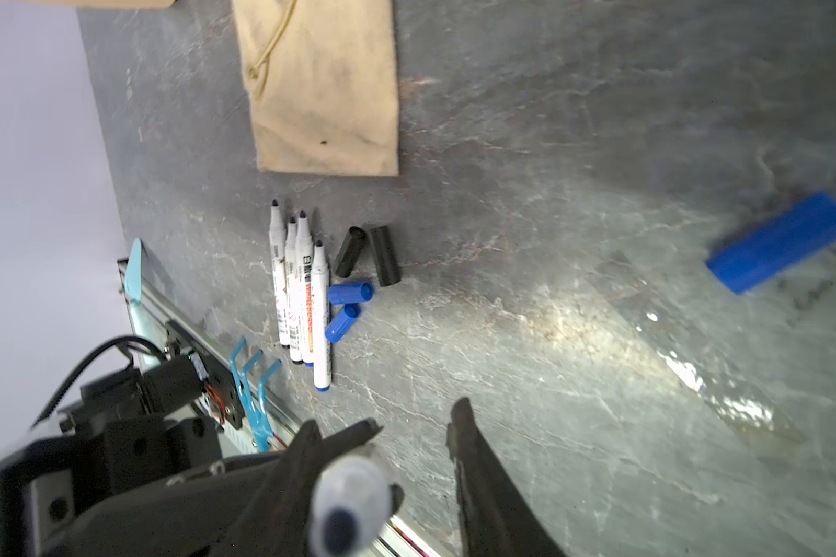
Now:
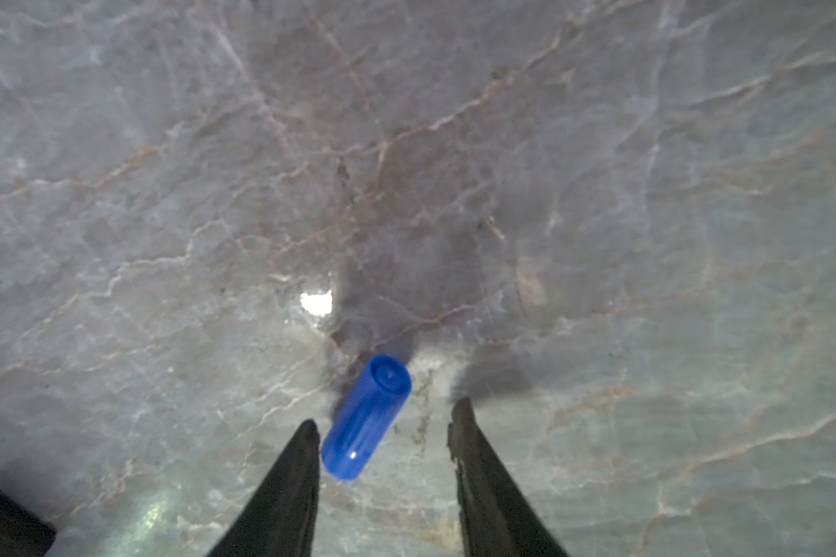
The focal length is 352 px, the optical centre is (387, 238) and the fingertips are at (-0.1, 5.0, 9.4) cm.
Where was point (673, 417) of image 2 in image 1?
out of view
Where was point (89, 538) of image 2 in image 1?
[418, 291]
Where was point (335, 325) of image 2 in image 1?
[785, 157]
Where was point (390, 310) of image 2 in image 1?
out of view
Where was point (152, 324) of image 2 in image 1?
[602, 124]
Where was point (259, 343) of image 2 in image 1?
[688, 159]
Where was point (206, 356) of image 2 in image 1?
[629, 160]
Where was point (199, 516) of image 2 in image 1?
[515, 304]
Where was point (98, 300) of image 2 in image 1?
[572, 97]
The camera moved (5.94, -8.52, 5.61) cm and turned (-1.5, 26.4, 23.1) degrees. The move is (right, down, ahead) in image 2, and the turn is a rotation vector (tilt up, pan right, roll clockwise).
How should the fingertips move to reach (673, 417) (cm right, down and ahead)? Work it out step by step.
Same point in image 1: out of view, so can't triangulate
Estimated depth ~ 9.8 cm
Right of the camera ~ 7.9 cm
Down from the camera ~ 4.7 cm
From the fingertips = (right, down, depth) - fingertips = (7.9, 4.7, 9.8) - (-0.1, 5.0, 9.4) = (8.0, -0.3, 0.4) cm
Between the fingers? no
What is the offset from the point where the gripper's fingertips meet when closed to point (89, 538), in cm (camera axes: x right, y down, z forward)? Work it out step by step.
Same point in image 1: (418, 291)
Lens distortion: small
Corrected for the turn = (418, 291) rotated by (1.5, -26.4, -23.1) degrees = (273, 301)
Parallax in y = 301 - 538 = -237 px
Pixels from centre = 301 - 238 = 63 px
Depth = (focal length * move down - pixels from centre * move ahead) / parallax = (352 * (-8.52) - 63 * 5.61) / (-237) = (-2999.04 - 353.43) / (-237) = -3352.47 / (-237) = 14.1 cm
Right of the camera ~ -12.0 cm
Down from the camera ~ 11.3 cm
From the fingertips = (right, down, depth) - fingertips = (-12.0, 11.3, 14.1) - (-0.1, 5.0, 9.4) = (-11.9, 6.3, 4.7) cm
Between the fingers? no
